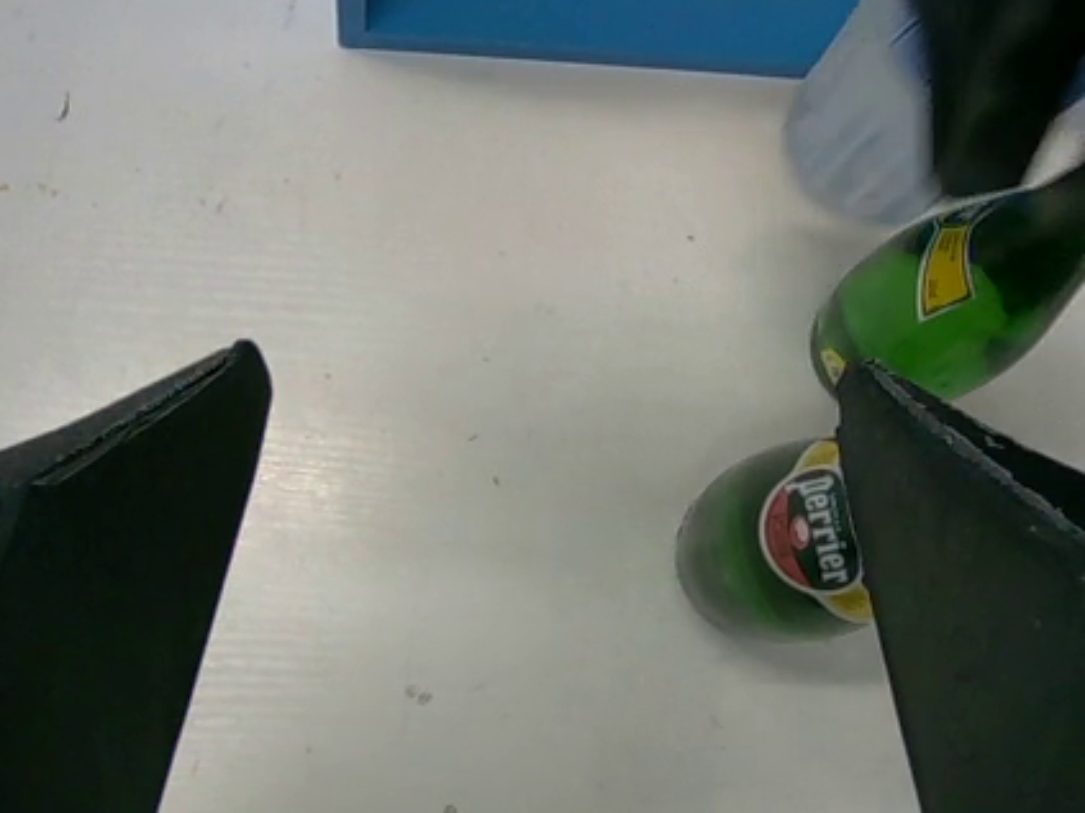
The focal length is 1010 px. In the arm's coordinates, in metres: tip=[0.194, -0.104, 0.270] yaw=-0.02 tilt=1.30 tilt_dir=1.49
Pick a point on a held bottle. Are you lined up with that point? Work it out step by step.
Held bottle: pixel (873, 116)
Going straight down, the gripper lands at: (415, 568)
Offset right in the picture ~ 0.104 m
Offset up in the picture ~ 0.107 m
Picture right, in the arm's axes = (cos(yaw), sin(yaw)) = (cos(-0.02), sin(-0.02)) = (1.000, -0.020)
Picture up, in the arm's axes = (-sin(yaw), cos(yaw)) = (0.020, 1.000)
Move = offset right * picture right + offset up * picture up = 0.104 * (1.000, -0.020) + 0.107 * (0.020, 1.000) = (0.106, 0.105) m
Goal = tip + move = (0.194, -0.104) + (0.106, 0.105) = (0.300, 0.001) m
Distance to move = sqrt(0.106**2 + 0.105**2) = 0.149 m
Lined up (within 0.02 m)? 0.149 >= 0.02, so no
